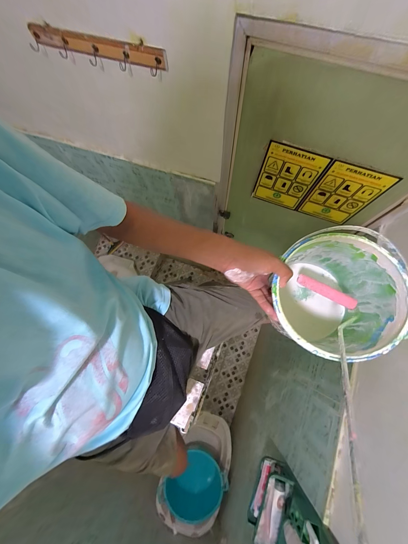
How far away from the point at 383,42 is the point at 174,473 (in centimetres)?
110.9

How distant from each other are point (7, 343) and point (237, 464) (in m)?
1.917

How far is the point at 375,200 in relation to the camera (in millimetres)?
745

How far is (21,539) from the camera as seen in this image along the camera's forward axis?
109.2cm

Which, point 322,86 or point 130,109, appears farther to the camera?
point 130,109

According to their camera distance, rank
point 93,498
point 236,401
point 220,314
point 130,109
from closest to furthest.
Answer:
point 220,314 → point 130,109 → point 93,498 → point 236,401

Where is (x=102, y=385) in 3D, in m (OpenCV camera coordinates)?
(-0.141, 0.159, 0.293)

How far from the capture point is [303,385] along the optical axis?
100.3cm

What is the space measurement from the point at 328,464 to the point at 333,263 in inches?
27.21

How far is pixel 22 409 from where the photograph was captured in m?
0.249

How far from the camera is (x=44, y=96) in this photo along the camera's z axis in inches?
30.82

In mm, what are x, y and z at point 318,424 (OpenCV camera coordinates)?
(435, 581, 798)

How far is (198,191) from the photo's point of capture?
1.005 meters

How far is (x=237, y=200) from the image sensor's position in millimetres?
1025

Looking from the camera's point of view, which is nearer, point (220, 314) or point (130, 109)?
point (220, 314)

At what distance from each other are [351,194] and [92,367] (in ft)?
3.082

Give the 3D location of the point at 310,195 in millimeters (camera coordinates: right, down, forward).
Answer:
(426, -307, 840)

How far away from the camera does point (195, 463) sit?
1.674m

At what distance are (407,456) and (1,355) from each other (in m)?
0.743

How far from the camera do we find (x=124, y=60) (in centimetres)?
57.9

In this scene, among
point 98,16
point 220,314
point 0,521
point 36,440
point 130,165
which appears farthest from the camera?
point 0,521

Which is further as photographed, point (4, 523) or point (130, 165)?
point (4, 523)

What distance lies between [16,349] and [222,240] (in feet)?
0.872
